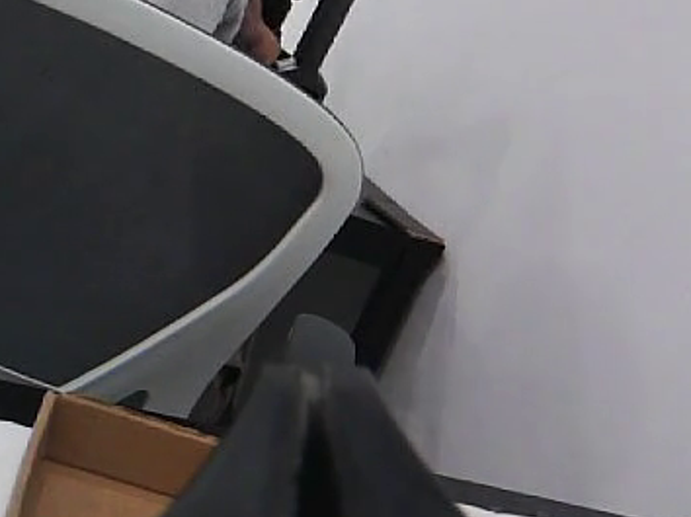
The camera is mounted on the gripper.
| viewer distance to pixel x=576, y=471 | 127 centimetres |
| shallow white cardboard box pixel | Not in this picture |
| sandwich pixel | Not in view |
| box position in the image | x=59, y=516 |
